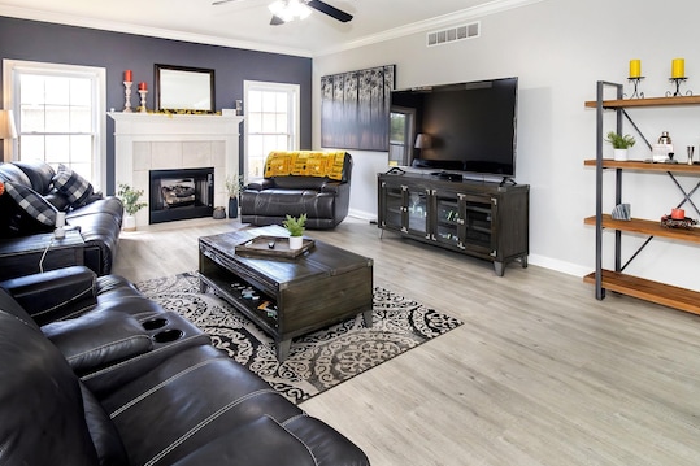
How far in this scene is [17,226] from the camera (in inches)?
142

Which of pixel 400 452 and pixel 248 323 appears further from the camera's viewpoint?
pixel 248 323

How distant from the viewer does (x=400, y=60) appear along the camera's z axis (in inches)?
238

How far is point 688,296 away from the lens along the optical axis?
3.37 meters

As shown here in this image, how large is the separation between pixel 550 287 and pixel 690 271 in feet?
3.40

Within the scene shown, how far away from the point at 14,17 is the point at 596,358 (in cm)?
681

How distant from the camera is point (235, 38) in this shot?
270 inches

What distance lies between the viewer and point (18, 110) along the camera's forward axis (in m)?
5.73

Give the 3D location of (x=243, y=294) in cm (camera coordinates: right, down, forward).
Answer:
(-75, 43, 333)

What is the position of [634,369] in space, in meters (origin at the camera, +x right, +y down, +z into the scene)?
(1.62, 0.78, 2.64)

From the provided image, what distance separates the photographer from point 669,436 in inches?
81.1

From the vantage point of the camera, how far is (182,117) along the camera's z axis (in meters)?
6.63

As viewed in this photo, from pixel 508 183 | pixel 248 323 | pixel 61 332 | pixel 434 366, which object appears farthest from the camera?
pixel 508 183

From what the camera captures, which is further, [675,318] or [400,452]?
[675,318]

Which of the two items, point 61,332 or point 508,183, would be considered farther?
point 508,183

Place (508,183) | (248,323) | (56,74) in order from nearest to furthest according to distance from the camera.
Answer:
(248,323) < (508,183) < (56,74)

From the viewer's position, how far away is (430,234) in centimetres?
511

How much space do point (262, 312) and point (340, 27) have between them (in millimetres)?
4302

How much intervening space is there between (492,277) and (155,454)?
357 cm

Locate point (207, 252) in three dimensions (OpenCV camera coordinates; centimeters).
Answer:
(-111, 15, 367)

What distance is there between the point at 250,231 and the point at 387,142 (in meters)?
3.02

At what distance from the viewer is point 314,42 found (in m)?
6.91

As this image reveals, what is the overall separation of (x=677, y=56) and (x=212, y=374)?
3.97 meters
